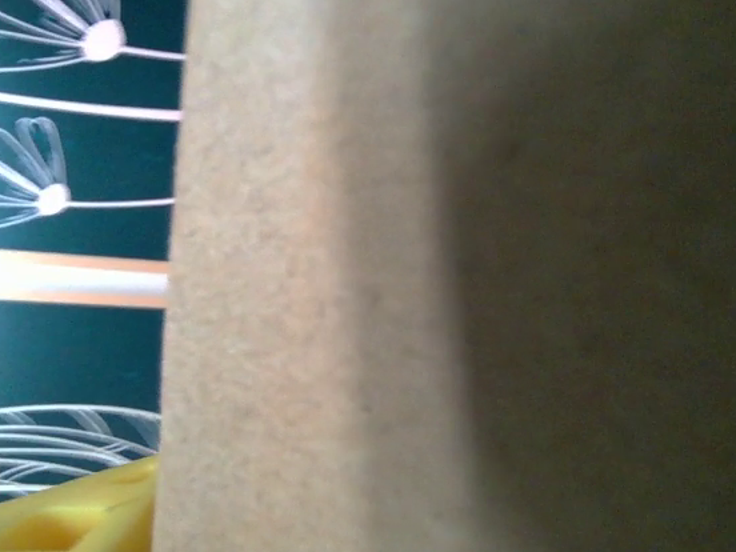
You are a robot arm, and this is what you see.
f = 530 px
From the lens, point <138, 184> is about 47.6 cm away.
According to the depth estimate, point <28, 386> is 44.6 cm from the camera.
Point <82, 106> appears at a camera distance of 46.1 cm.
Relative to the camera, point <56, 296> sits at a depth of 45.4 cm.
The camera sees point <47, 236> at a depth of 45.1 cm.
